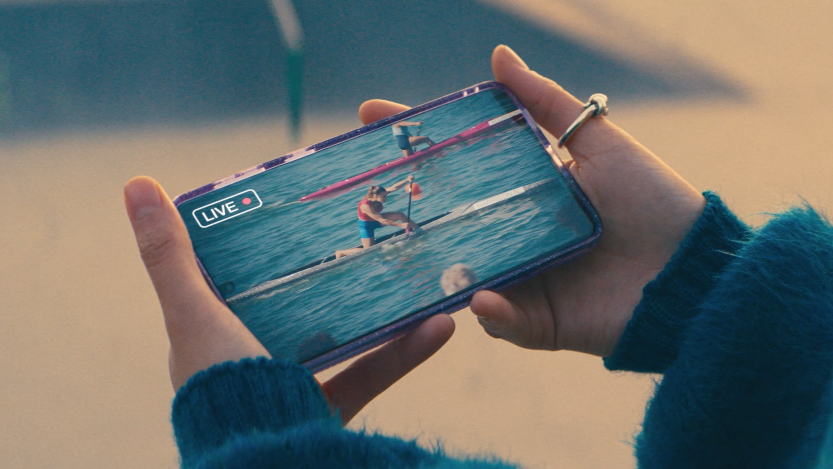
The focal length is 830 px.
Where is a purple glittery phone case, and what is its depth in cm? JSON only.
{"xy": [367, 179], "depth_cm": 34.5}
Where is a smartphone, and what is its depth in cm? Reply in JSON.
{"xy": [387, 225], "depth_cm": 33.5}
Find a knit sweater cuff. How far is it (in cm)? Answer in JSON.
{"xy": [678, 292], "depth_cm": 33.4}
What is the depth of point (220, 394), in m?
0.28
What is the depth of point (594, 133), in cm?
36.8
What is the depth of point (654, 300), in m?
0.34
